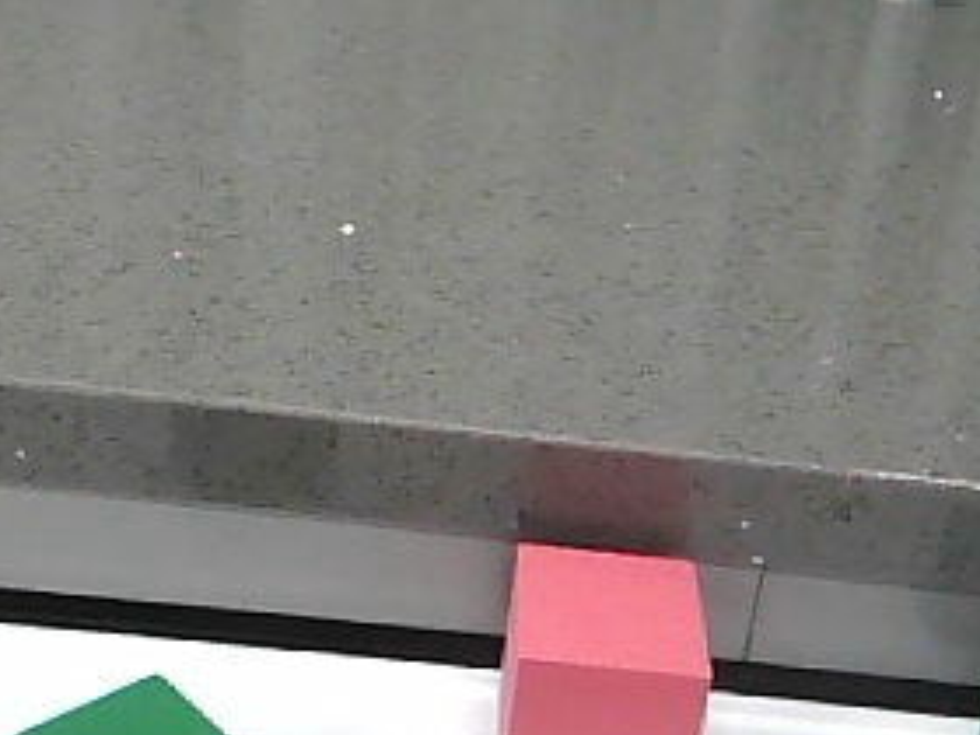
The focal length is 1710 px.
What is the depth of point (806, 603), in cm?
59.7
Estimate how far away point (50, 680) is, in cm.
57.4
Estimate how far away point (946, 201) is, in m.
0.812
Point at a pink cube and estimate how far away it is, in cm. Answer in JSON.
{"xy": [603, 701], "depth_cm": 51.9}
